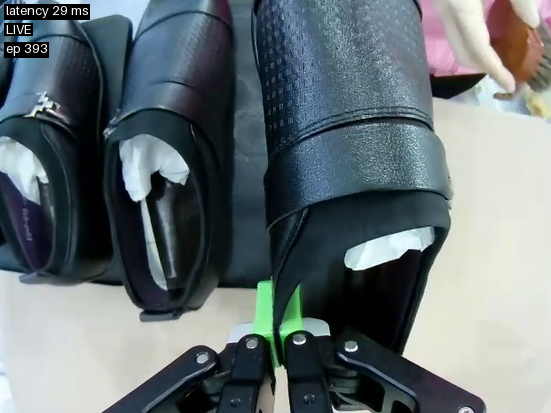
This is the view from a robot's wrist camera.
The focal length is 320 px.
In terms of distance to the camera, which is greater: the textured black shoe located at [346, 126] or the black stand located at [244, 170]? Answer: the black stand
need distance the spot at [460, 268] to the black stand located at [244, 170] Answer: 27.0 cm
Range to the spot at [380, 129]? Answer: 9.1 cm
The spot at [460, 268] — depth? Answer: 32.7 cm
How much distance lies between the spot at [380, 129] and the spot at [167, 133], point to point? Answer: 11.5 cm
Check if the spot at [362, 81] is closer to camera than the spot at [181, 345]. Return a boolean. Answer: true
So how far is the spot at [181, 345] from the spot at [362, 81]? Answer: 32.3 cm
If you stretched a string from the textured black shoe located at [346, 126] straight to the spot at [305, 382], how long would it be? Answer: 7.5 cm
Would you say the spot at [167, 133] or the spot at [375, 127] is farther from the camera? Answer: the spot at [167, 133]
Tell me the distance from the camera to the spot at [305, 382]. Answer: 7.8 cm
